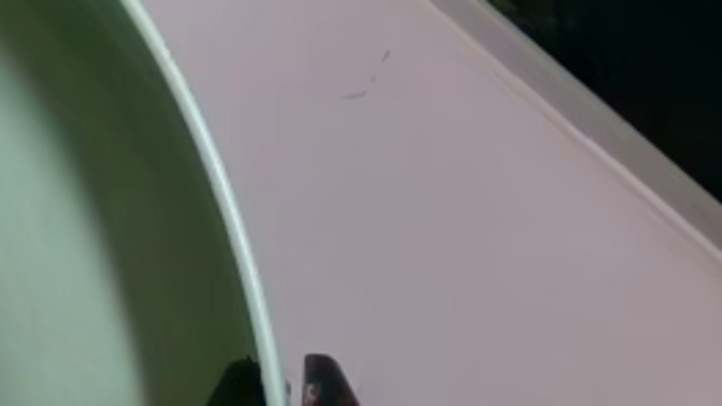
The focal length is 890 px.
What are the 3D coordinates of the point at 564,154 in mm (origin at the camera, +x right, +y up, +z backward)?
(123, 31, -563)

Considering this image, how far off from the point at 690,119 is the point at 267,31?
26.9 cm

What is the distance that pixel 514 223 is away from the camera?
0.556 m

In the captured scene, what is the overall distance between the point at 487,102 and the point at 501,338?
0.142 meters

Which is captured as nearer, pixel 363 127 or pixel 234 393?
pixel 234 393

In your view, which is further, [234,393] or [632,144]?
[632,144]

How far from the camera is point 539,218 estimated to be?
1.835 feet

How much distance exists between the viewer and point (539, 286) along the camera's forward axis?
0.558m

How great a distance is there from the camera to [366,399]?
0.544m

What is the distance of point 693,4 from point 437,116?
0.564 feet

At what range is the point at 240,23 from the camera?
0.525 metres

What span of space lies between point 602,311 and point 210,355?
0.491 metres

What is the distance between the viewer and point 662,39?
56.5 cm

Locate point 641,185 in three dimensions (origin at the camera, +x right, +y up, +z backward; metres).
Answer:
(0.171, 0.013, -0.574)

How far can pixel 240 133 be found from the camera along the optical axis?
0.527 meters

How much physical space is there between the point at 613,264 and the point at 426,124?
0.142 meters

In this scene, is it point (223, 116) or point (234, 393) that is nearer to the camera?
point (234, 393)

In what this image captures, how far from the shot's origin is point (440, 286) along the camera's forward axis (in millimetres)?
548

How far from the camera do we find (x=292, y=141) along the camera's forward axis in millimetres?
532

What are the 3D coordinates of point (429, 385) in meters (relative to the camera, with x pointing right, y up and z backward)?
(0.038, -0.106, -0.548)

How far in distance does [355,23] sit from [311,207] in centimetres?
11.5
